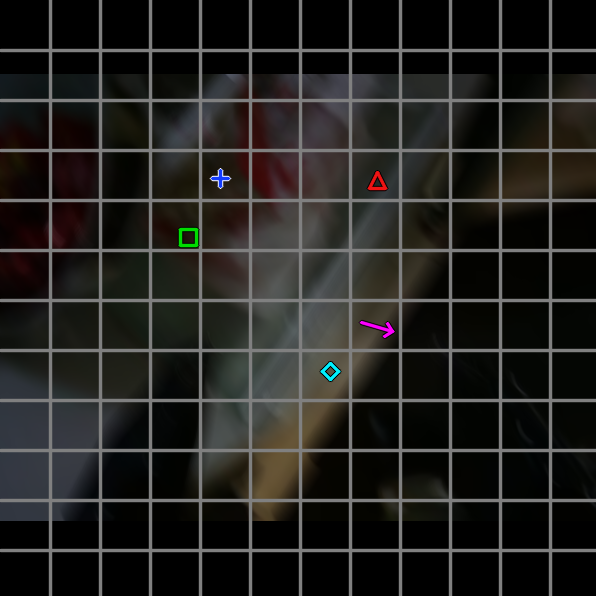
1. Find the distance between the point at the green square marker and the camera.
Looks like 386 mm.
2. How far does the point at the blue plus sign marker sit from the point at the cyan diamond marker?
~521 mm
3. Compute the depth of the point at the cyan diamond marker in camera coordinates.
It's 740 mm away.
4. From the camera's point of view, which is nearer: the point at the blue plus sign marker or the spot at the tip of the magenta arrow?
Should be the point at the blue plus sign marker.
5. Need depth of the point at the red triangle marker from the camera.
I'd estimate 475 mm.
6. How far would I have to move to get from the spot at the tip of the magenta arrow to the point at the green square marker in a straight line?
Best guess: 480 mm.
